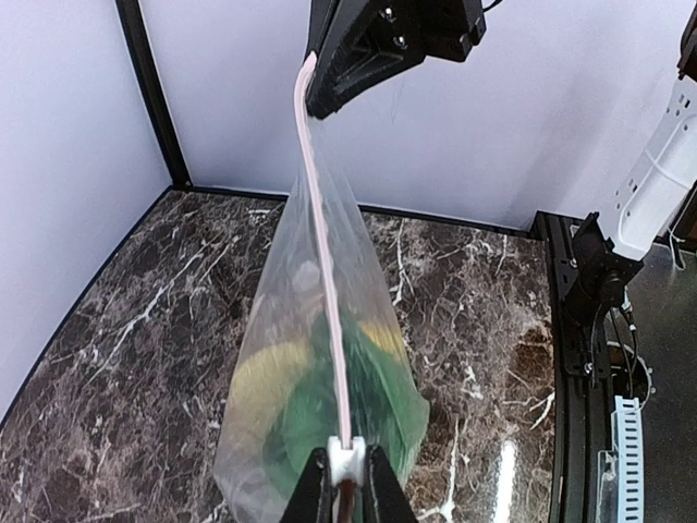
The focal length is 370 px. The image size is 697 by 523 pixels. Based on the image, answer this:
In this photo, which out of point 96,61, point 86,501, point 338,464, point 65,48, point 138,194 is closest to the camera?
point 338,464

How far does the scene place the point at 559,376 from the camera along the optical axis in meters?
0.39

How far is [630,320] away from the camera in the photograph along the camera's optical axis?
39.8 centimetres

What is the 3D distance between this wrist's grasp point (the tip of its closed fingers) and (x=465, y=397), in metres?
0.34

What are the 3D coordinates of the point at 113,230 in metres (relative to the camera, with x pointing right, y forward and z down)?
(-0.416, 0.603, -0.060)

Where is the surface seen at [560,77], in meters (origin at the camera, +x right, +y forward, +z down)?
(0.320, 0.431, -0.267)

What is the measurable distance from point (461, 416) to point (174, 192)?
0.64 meters

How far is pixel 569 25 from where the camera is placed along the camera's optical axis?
371 mm

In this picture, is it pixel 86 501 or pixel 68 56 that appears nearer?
pixel 86 501

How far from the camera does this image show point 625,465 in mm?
295

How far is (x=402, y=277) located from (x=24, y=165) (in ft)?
1.91

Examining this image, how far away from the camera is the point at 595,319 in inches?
15.36

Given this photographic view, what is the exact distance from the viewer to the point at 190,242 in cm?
58.8

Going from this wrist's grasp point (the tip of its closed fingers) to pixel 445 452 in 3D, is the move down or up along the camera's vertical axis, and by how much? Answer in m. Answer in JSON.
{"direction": "down", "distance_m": 0.144}

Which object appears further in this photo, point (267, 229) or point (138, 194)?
point (138, 194)

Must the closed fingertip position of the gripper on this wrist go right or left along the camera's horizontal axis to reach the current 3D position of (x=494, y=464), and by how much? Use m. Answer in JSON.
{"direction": "right", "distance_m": 0.161}

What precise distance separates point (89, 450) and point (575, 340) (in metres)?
0.63

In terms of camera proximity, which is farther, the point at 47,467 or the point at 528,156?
the point at 528,156

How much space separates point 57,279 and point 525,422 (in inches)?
27.48

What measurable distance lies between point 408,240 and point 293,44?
1.166 feet

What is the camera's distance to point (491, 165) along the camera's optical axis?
57.0 cm

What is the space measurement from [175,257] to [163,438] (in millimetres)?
296

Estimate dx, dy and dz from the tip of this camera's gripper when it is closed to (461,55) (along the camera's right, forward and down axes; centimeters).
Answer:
(6.4, 8.3, -16.7)

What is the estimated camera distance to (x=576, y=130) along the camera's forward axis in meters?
0.48

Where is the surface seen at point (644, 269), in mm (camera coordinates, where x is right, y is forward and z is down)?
(509, 480, 12)

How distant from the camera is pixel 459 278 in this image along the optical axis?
0.50 meters

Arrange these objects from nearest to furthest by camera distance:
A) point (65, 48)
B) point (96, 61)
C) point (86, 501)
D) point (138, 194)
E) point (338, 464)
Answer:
point (338, 464), point (86, 501), point (65, 48), point (96, 61), point (138, 194)
